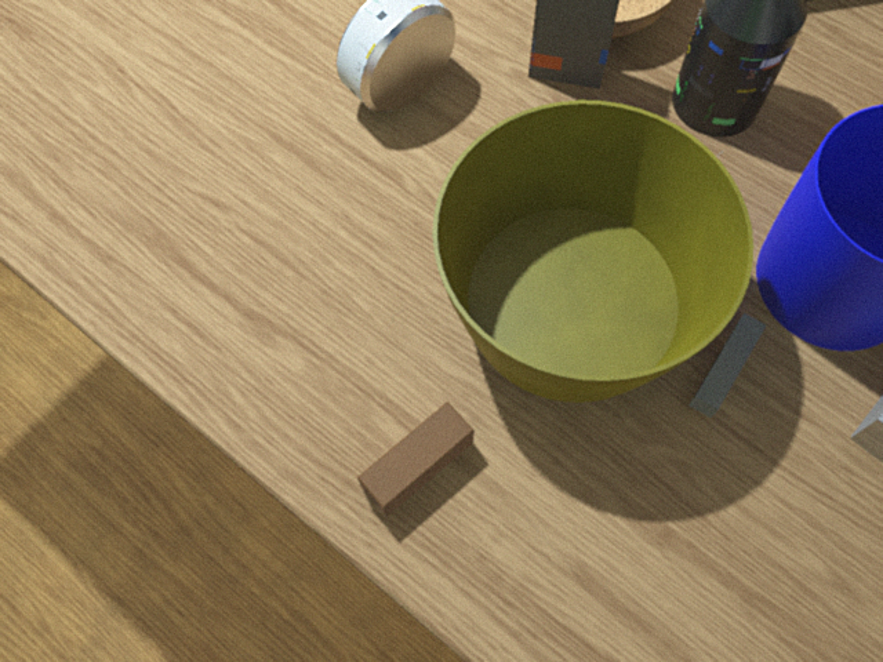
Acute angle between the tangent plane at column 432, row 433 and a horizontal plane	0 degrees
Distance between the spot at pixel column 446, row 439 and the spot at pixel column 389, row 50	10 inches
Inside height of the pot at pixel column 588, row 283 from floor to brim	4 inches
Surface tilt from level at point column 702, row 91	90 degrees
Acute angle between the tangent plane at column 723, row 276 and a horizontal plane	79 degrees
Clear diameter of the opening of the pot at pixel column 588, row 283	7 inches
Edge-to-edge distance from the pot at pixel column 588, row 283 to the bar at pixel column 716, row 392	1 inch
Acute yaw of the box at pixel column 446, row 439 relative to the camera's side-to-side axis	41 degrees
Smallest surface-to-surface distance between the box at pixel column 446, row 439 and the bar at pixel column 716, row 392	5 inches
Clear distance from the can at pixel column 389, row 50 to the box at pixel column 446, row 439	9 inches
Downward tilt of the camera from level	67 degrees
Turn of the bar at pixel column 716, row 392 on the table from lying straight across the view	56 degrees
